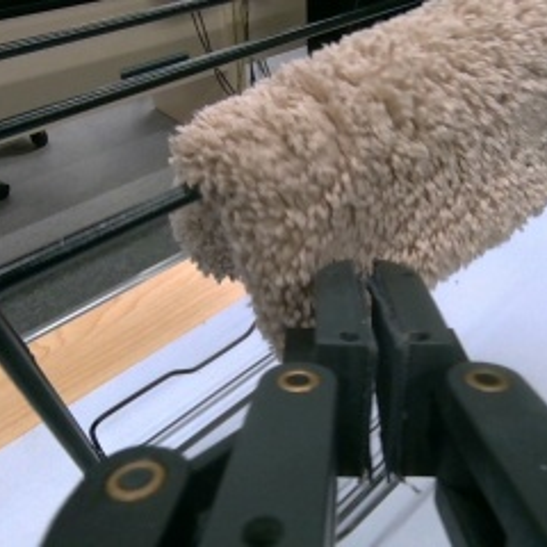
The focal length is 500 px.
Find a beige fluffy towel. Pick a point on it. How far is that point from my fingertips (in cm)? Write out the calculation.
Where the fingertips would meet: at (355, 306), depth ≈ 11.4 cm
Beige fluffy towel: at (390, 153), depth ≈ 11.4 cm
Forward = object depth - fingertip depth = 11.4 - 11.4 = 0.0 cm
Right of the fingertips ≈ 0.8 cm
Down from the fingertips ≈ -3.5 cm
Straight-line distance = √(forward² + right² + down²) = √(0.0² + 0.8² + (-3.5)²) = 3.6 cm
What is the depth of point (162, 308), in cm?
45.0
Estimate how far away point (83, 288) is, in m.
1.285
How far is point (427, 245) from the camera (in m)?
0.127
